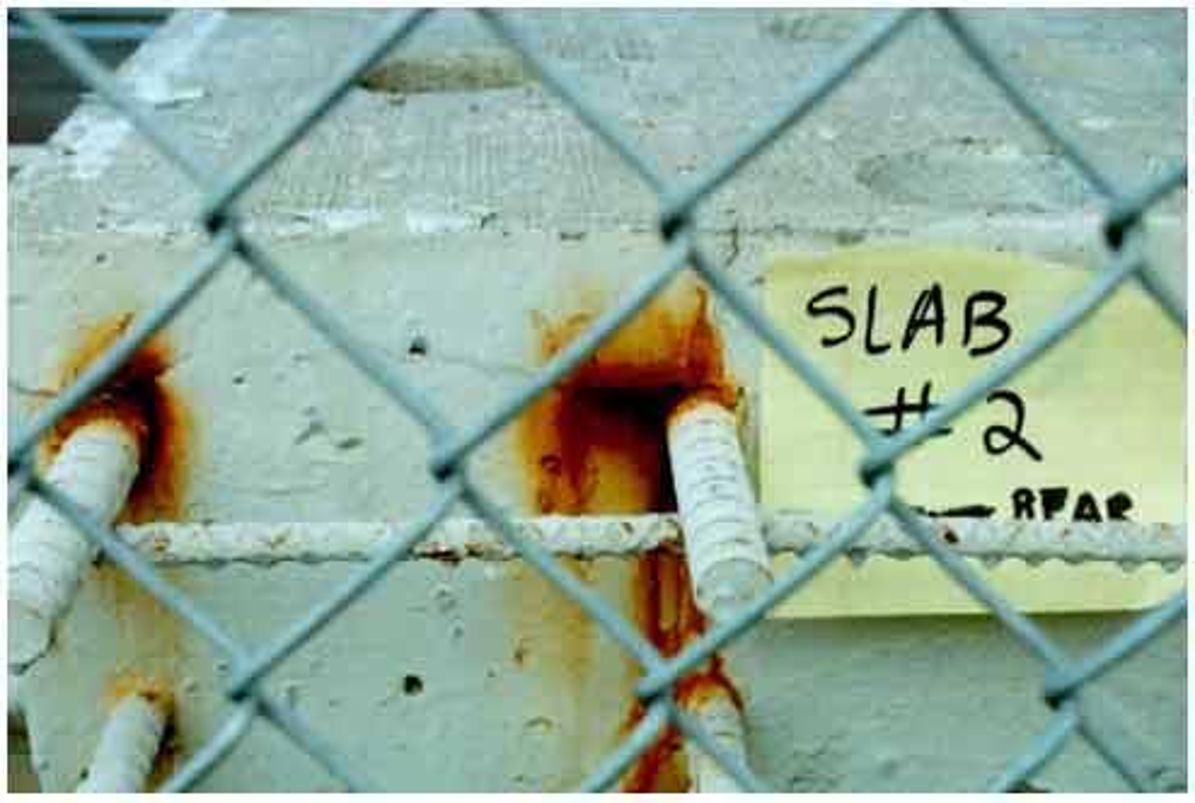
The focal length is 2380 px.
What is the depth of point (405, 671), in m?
0.535
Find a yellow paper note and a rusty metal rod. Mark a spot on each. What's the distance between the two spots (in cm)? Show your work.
Yellow paper note: pixel (997, 443), depth ≈ 51.4 cm
Rusty metal rod: pixel (647, 540), depth ≈ 48.6 cm
Offset in the image plane ≈ 7.9 cm
Depth offset = 51.4 − 48.6 = 2.8 cm
Straight-line distance = √(offset in the image plane² + depth offset²) = √(7.9² + 2.8²) = 8.4 cm
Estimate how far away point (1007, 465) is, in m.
0.514
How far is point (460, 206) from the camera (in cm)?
51.2
